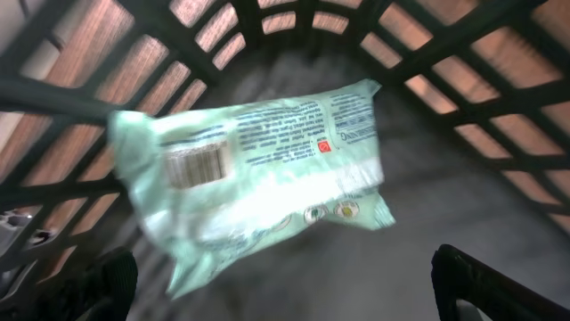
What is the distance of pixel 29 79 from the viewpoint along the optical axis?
0.206ft

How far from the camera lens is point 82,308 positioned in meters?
0.070

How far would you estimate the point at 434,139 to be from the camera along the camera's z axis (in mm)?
174

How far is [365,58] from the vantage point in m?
0.157

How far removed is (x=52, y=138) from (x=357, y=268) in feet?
0.528

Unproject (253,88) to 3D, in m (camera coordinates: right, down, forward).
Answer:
(-0.019, -0.042, 0.168)

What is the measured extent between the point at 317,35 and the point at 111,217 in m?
0.149

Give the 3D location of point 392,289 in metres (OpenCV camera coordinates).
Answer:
(0.065, 0.078, 0.176)

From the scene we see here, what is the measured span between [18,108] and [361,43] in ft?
0.452

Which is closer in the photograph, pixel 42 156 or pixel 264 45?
pixel 42 156

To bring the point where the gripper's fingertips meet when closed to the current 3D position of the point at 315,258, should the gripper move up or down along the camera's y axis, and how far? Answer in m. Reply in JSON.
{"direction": "down", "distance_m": 0.025}

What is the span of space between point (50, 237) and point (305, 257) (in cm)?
12.5

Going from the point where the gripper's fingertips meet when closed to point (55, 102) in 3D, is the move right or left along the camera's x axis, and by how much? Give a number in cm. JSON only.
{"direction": "left", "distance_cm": 5.8}

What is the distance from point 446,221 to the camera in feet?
0.578

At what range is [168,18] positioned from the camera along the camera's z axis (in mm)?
87

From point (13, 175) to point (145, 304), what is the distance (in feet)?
0.394

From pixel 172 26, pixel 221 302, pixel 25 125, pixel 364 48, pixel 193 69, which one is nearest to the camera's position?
pixel 25 125

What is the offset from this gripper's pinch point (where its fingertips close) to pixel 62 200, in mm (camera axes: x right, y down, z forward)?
(-83, -19, 12)

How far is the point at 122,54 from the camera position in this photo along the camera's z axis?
8.1 cm

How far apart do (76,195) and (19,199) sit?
1.02 inches

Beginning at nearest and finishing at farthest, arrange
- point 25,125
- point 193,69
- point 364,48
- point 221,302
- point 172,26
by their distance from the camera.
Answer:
point 25,125
point 172,26
point 193,69
point 364,48
point 221,302

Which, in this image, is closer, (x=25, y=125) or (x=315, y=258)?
(x=25, y=125)

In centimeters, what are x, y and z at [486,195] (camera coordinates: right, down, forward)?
(12.4, 2.1, 17.6)

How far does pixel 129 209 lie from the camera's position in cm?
16.1

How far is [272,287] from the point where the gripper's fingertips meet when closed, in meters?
0.088

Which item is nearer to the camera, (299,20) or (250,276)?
(299,20)

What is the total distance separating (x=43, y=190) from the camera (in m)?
0.094
